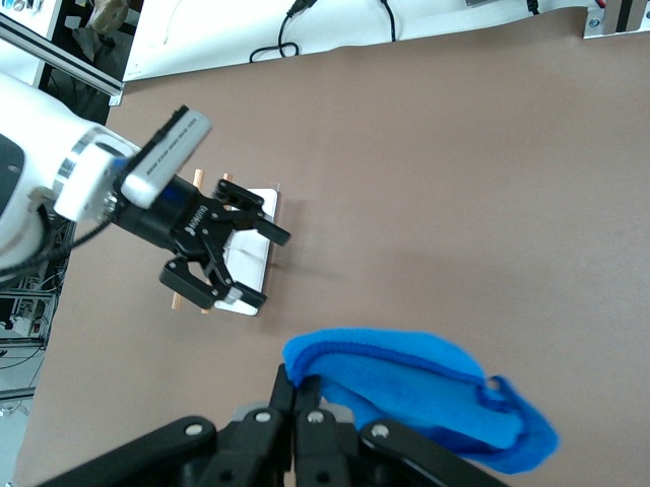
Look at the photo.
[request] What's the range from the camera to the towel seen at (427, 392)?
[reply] approx. 0.159 metres
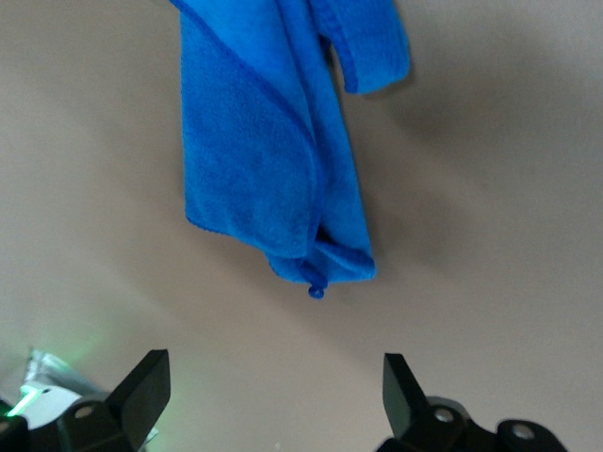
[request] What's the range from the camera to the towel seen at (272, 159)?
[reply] approx. 0.195 metres
